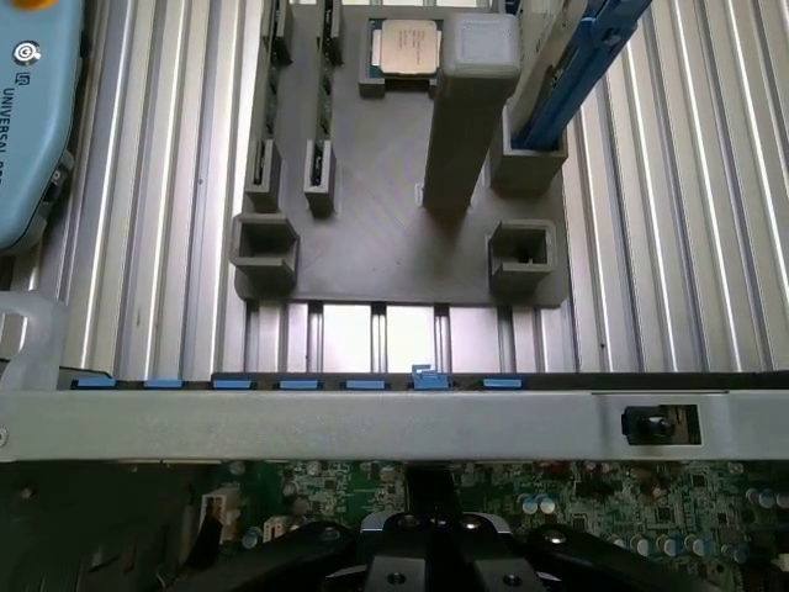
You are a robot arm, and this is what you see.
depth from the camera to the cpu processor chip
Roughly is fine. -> I'd estimate 324 millimeters.
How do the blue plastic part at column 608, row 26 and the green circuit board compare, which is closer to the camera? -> The blue plastic part, I think.
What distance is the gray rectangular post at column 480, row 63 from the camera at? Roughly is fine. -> The camera is 178 millimeters from the gray rectangular post at column 480, row 63.
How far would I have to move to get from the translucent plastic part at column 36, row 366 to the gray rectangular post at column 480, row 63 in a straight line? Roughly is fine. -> It comes to 185 millimeters.
